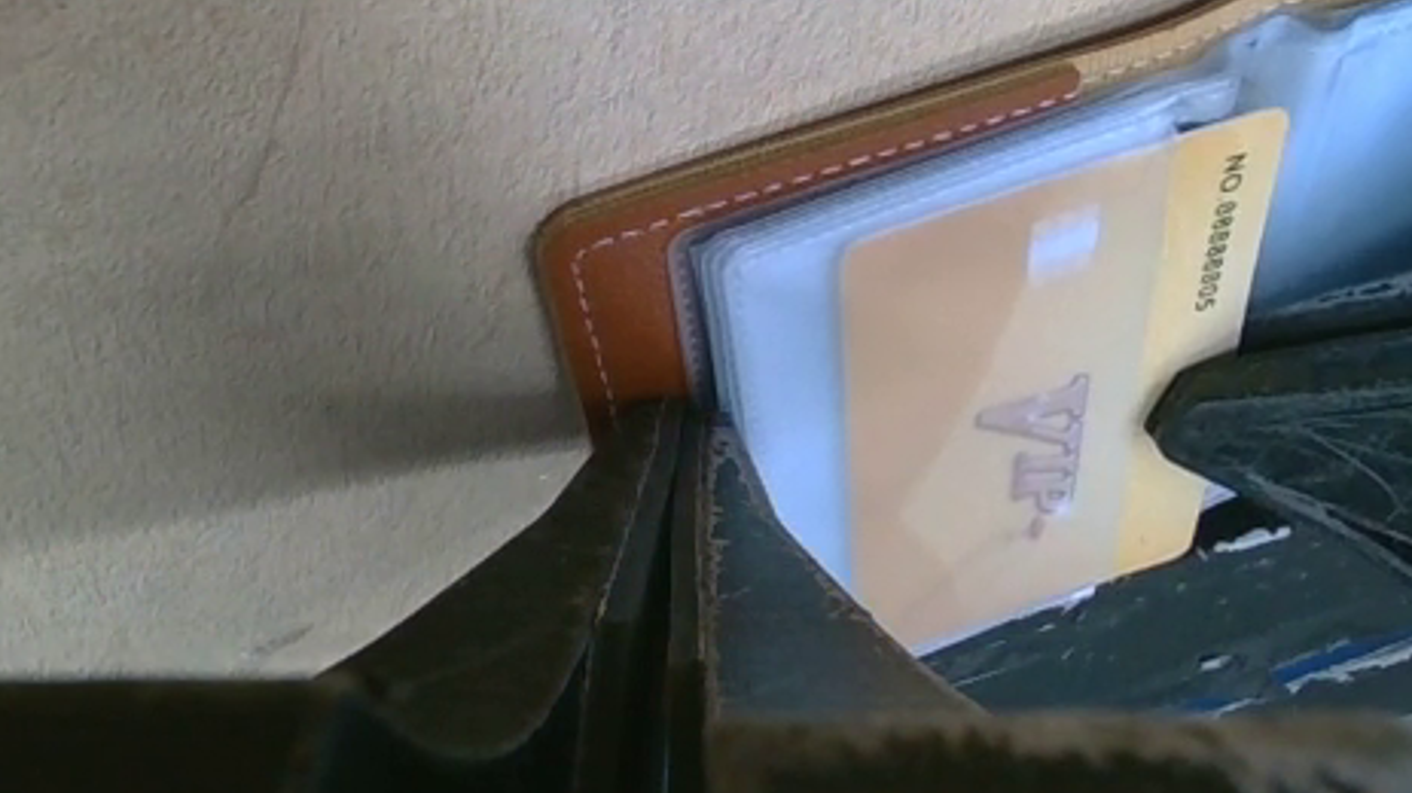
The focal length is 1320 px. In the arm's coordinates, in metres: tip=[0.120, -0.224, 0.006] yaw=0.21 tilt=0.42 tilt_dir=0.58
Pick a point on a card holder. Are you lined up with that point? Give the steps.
Card holder: pixel (626, 324)
Spot straight below the gripper: (668, 409)
Offset right in the image ≈ -0.006 m
Offset up in the image ≈ 0.020 m
Image right, in the arm's axes = (cos(yaw), sin(yaw)) = (cos(0.21), sin(0.21)) = (0.978, 0.208)
Image up, in the arm's axes = (-sin(yaw), cos(yaw)) = (-0.208, 0.978)
Move = offset right × image right + offset up × image up = -0.006 × (0.978, 0.208) + 0.020 × (-0.208, 0.978) = (-0.010, 0.018) m
Goal = tip + move = (0.120, -0.224) + (-0.010, 0.018) = (0.110, -0.206) m
Length of the move = √((-0.010)² + 0.018²) = 0.021 m
Lined up (within 0.02 m)? 0.021 ≥ 0.02, so no
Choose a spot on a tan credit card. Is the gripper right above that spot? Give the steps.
Tan credit card: pixel (1029, 309)
Spot straight below the gripper: (668, 409)
Offset right in the image ≈ 0.040 m
Offset up in the image ≈ 0.011 m
Image right, in the arm's axes = (cos(yaw), sin(yaw)) = (cos(0.21), sin(0.21)) = (0.978, 0.208)
Image up, in the arm's axes = (-sin(yaw), cos(yaw)) = (-0.208, 0.978)
Move = offset right × image right + offset up × image up = 0.040 × (0.978, 0.208) + 0.011 × (-0.208, 0.978) = (0.037, 0.019) m
Goal = tip + move = (0.120, -0.224) + (0.037, 0.019) = (0.157, -0.205) m
Length of the move = √(0.037² + 0.019²) = 0.042 m
Lined up (within 0.02 m)? 0.042 ≥ 0.02, so no
